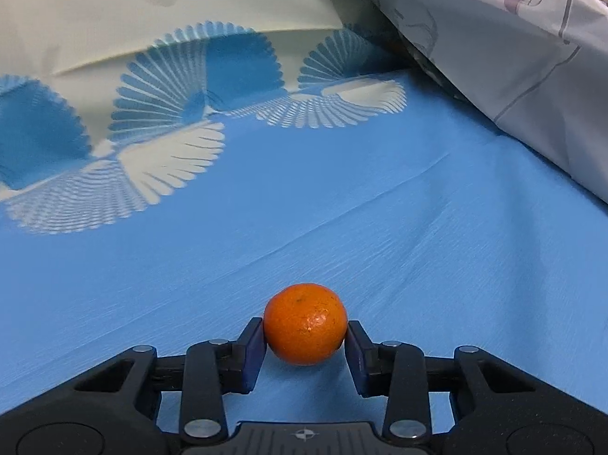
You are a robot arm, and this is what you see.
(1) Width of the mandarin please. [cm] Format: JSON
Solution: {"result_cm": 3.2}
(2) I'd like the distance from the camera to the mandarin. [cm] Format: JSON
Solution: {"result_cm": 12.6}
